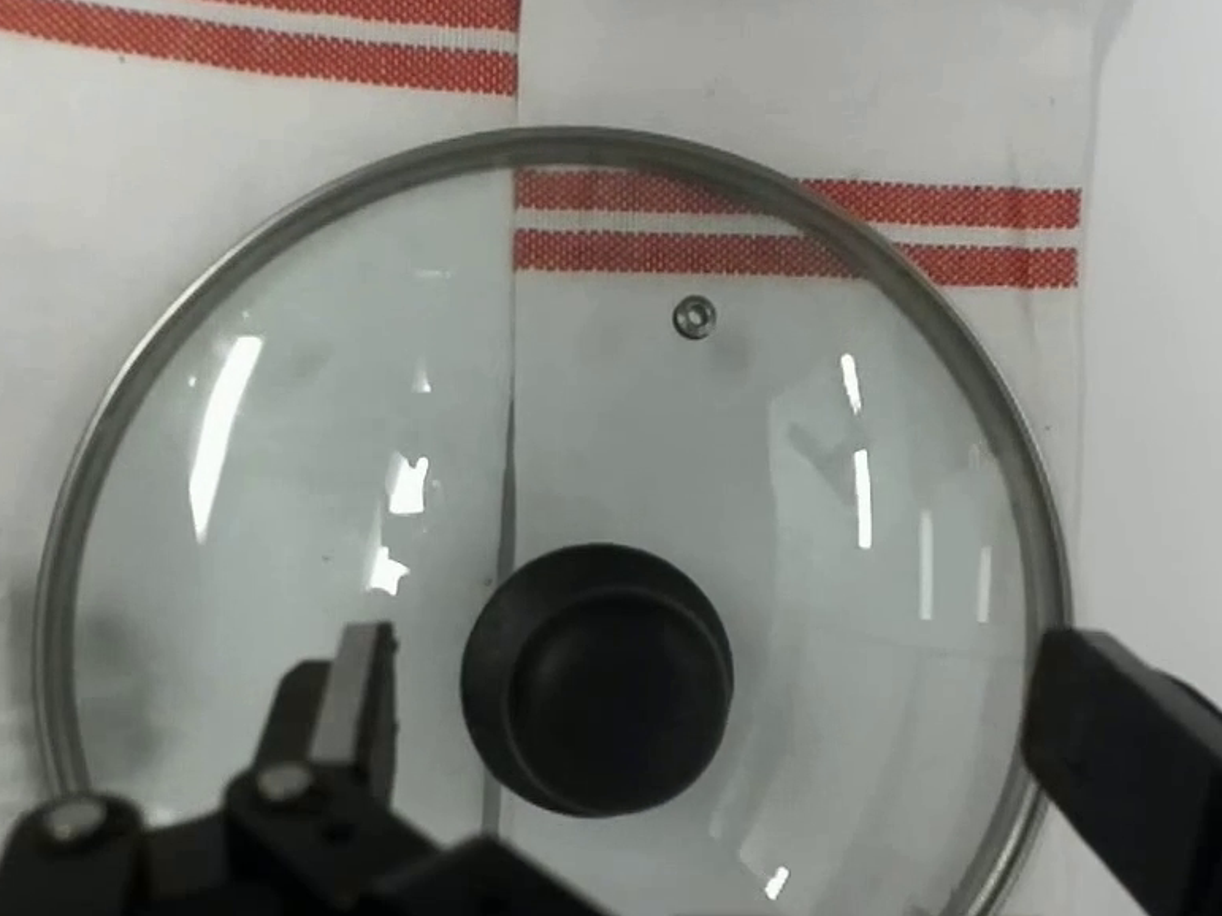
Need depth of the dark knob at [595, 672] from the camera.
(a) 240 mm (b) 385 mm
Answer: a
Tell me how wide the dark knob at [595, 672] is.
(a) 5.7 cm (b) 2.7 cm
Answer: a
